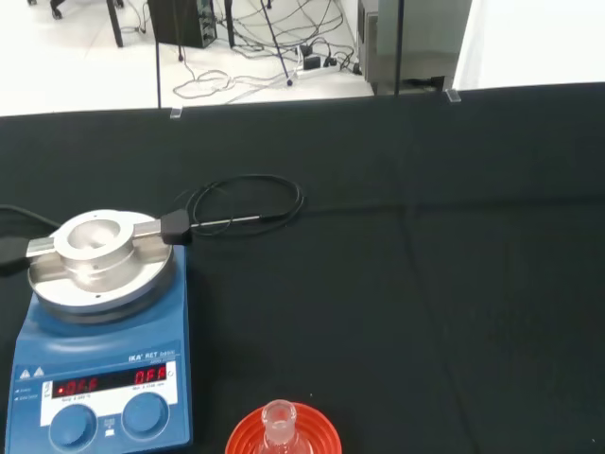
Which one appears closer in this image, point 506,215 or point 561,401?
point 561,401

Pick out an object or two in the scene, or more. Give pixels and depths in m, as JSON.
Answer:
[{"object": "thin probe", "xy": [240, 220], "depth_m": 0.779}, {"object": "blue hotplate stirrer", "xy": [102, 374], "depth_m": 0.535}, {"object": "red stand", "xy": [248, 438], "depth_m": 0.484}]

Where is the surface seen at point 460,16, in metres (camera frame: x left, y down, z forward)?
(-0.577, -0.786, 2.164)

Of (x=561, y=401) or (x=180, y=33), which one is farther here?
(x=180, y=33)

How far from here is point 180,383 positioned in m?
0.530

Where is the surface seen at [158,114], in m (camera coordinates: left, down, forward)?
(0.256, -0.198, 1.013)

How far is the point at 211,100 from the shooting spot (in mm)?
2513

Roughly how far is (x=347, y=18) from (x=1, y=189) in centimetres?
256.9

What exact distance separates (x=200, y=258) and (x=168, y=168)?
0.217 metres

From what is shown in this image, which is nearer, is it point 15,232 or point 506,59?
point 15,232

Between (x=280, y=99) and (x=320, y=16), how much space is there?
926 millimetres

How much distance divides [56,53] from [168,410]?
282.8cm

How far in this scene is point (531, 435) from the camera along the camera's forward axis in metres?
0.528

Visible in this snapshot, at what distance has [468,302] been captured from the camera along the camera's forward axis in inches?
25.81

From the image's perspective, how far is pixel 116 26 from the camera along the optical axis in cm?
293.9

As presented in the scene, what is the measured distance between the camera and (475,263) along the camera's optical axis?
70.4 cm

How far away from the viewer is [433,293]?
26.22 inches

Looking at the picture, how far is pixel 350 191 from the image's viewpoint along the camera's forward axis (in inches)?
32.42
